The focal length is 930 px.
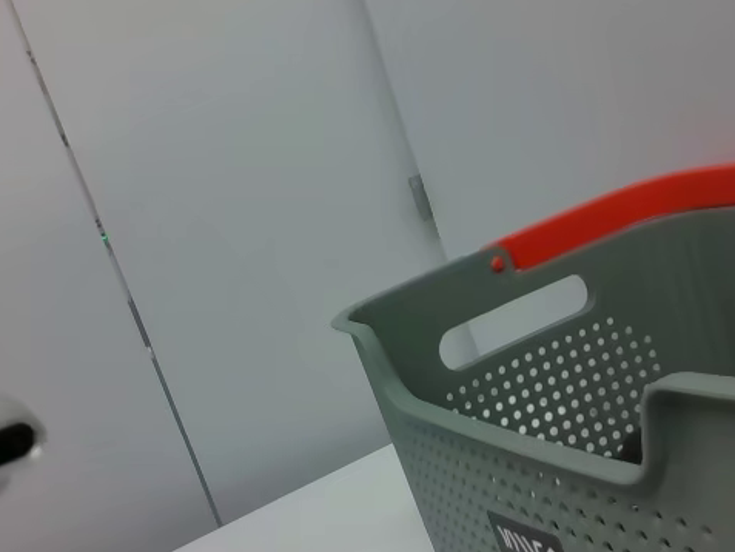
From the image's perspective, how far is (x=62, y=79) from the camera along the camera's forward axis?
802 mm

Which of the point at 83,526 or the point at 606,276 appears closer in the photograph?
the point at 606,276

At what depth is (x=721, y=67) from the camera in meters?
0.581

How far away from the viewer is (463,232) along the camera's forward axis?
0.879 m

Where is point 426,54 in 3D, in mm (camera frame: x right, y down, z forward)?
(51, -193, 829)

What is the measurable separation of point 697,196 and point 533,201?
0.660 feet

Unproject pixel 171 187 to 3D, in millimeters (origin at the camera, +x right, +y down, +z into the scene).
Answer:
(-176, -80, 840)

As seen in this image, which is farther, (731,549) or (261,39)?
(261,39)

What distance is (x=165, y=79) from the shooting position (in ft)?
2.718

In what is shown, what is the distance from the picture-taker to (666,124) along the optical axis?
63.3cm

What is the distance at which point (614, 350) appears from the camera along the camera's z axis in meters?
0.612

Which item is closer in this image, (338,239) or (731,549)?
(731,549)

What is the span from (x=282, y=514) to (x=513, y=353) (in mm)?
322

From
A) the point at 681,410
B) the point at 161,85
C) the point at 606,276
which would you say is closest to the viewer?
the point at 681,410

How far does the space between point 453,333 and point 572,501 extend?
1.992ft

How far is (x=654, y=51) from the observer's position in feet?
2.039

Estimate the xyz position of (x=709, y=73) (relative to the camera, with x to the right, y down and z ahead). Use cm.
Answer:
(20.9, -12.4, 59.1)

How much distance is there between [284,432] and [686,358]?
41.3cm

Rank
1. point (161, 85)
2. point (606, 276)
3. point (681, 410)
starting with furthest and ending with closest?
point (161, 85) → point (606, 276) → point (681, 410)

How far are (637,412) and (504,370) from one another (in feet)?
0.322

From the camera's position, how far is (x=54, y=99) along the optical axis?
80.2 centimetres

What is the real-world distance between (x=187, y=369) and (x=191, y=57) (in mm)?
281

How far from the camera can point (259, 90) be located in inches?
33.64
